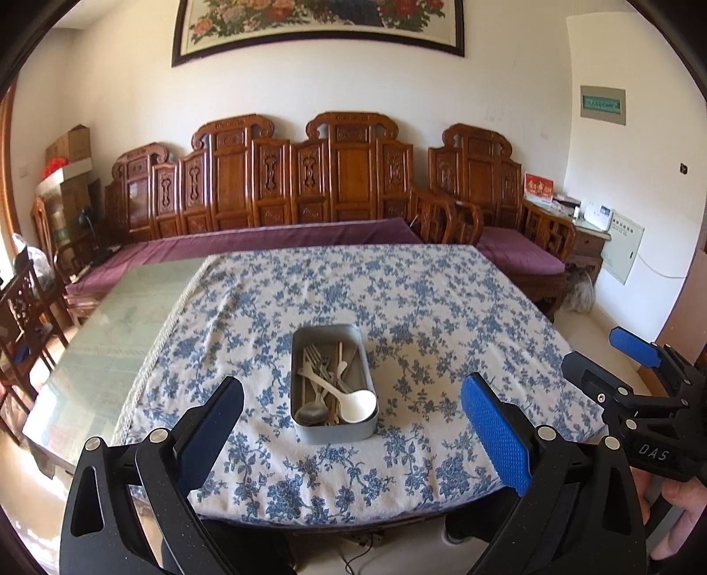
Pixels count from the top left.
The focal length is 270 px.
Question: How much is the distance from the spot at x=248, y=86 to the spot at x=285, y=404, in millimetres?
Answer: 1649mm

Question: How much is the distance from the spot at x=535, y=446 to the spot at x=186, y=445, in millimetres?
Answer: 112mm

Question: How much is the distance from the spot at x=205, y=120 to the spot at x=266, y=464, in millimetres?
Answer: 1741mm

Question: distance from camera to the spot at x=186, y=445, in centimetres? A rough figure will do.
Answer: 7cm

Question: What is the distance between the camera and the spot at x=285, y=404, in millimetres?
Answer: 410mm

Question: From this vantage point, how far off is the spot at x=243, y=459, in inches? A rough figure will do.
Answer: 13in

